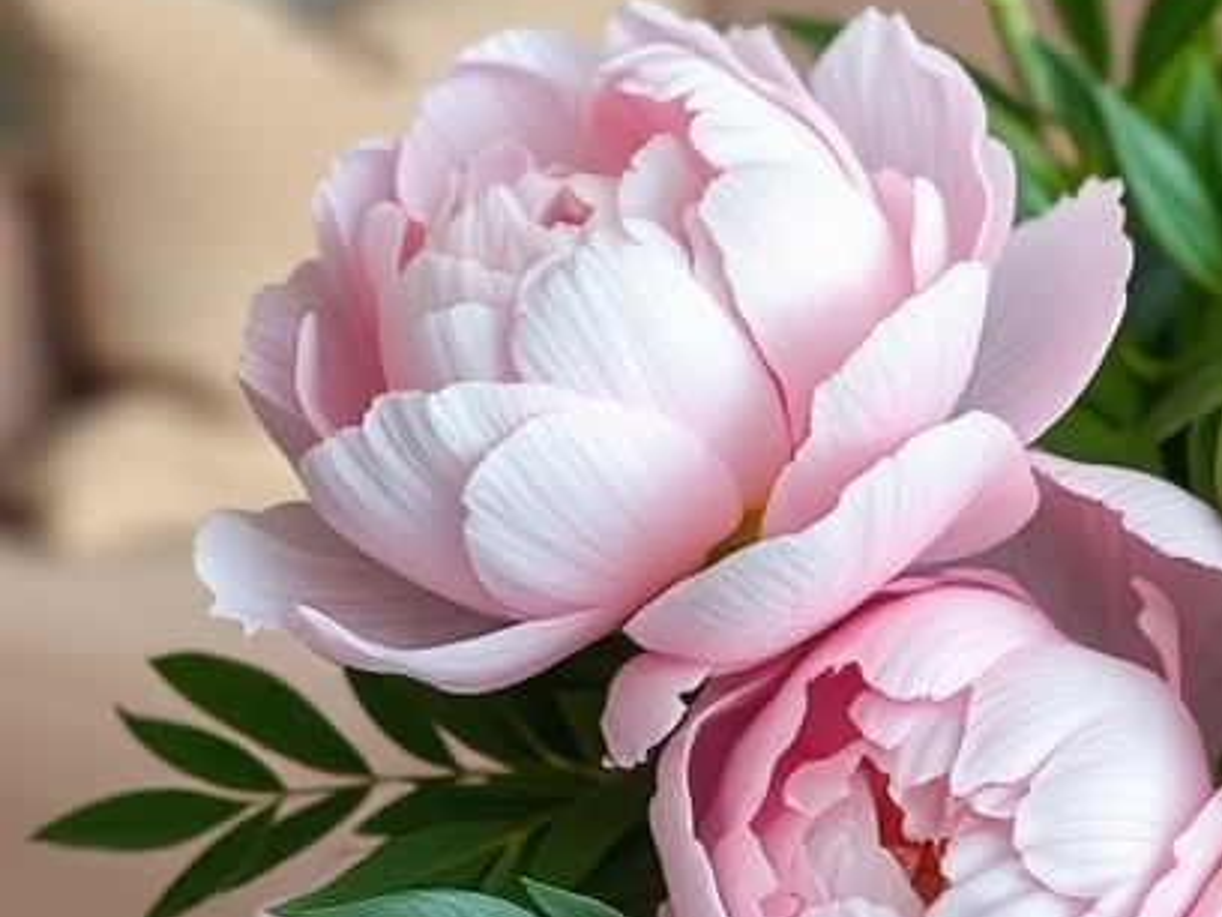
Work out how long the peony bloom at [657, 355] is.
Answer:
about 14.9 cm
